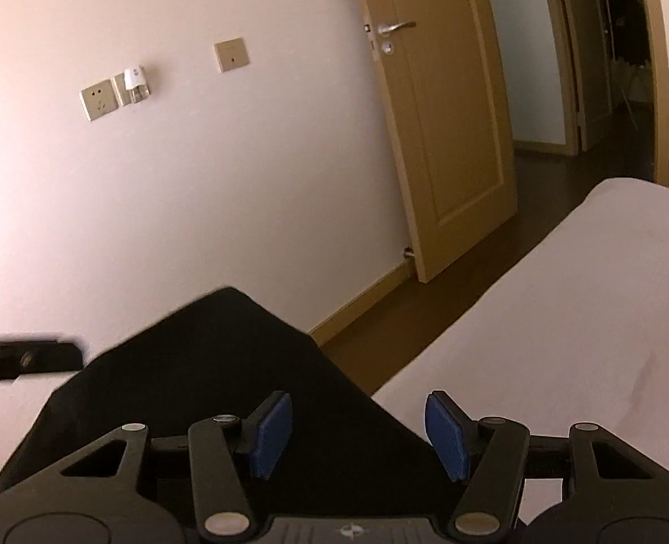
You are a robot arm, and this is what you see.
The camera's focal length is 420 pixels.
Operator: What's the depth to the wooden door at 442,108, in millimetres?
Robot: 1599mm.
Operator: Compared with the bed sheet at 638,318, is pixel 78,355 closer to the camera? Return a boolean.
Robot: True
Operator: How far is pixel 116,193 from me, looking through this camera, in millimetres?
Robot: 985mm.
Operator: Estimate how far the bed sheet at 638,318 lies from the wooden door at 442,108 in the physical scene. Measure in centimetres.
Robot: 137.8cm.
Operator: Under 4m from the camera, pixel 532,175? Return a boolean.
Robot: True
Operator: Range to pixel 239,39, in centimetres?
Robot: 109.1cm.
